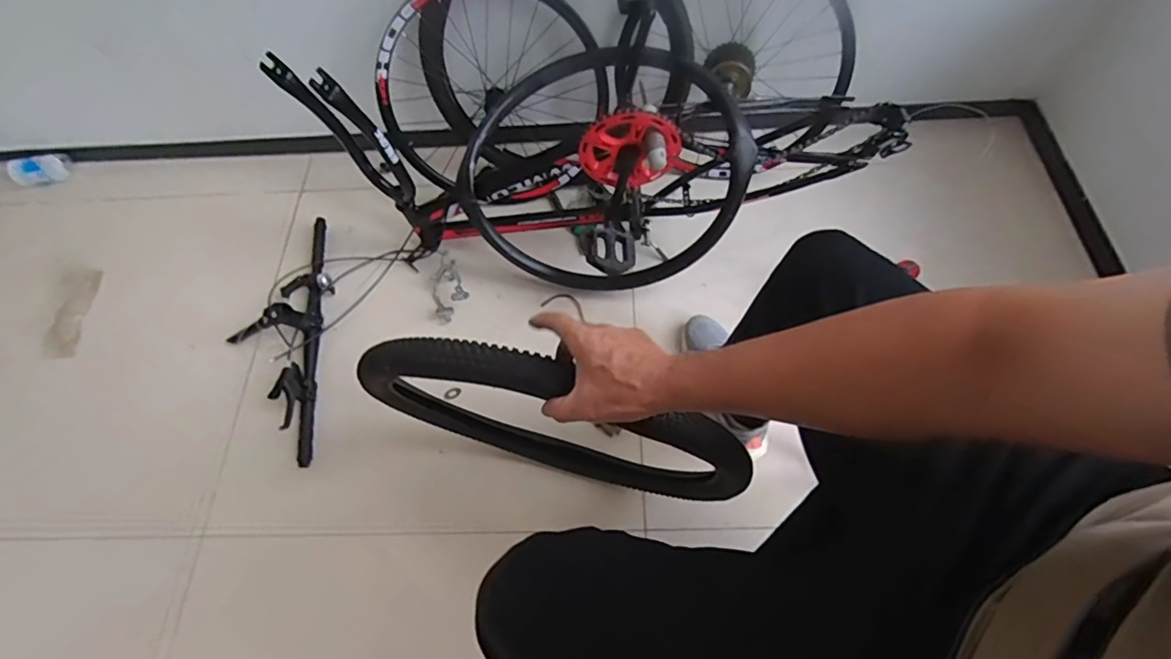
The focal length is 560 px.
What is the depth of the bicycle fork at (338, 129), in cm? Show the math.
Endpoints: (259, 63), (414, 199)
True span: about 35.3 cm
Apparent span = sqrt((414 - 259)^2 + (199 - 63)^2) = 206 px
Distance = focal length * true span / apparent span = 560 * 35.3 / 206 = 96.0 cm
